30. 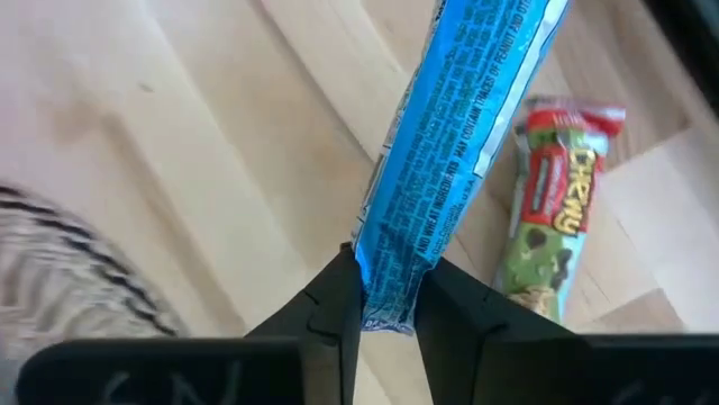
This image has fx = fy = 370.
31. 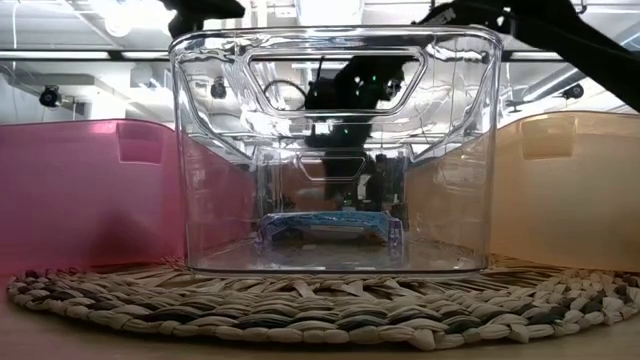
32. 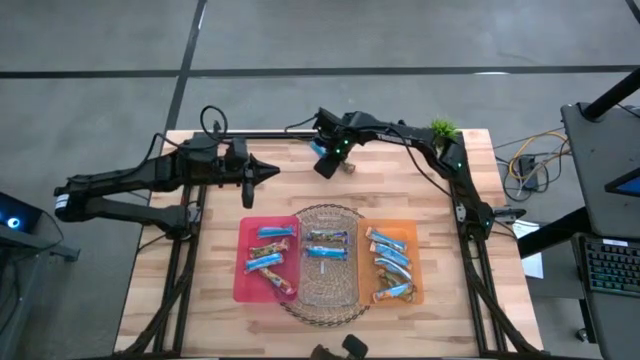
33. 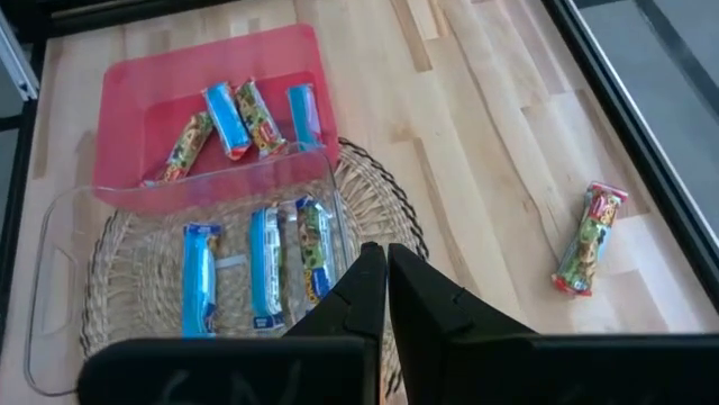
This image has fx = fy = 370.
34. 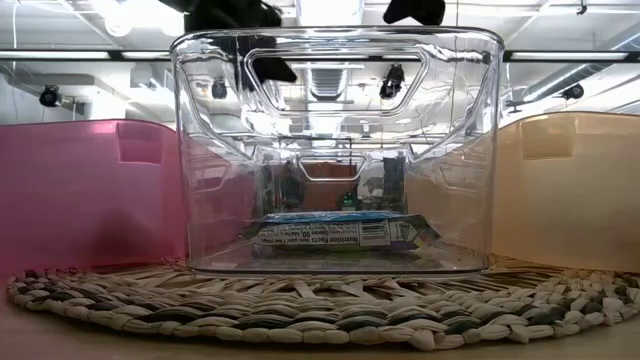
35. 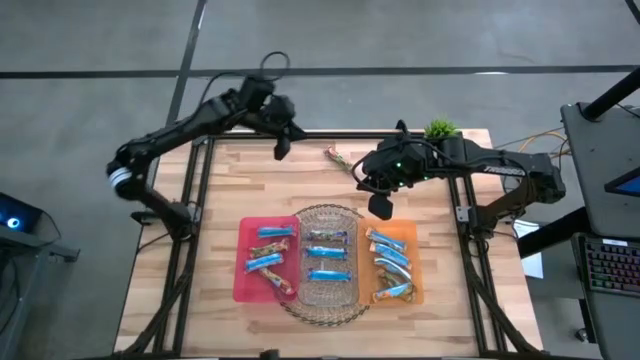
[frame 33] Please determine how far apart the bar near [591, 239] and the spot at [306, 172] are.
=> around 30.2 cm
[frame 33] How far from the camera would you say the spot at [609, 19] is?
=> around 155.5 cm
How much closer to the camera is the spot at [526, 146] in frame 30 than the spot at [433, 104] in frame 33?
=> 31.9 cm
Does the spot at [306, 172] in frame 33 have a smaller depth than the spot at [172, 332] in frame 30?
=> nope
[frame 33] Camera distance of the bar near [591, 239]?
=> around 36.4 cm
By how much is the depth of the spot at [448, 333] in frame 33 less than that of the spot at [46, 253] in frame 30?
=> 12.9 cm
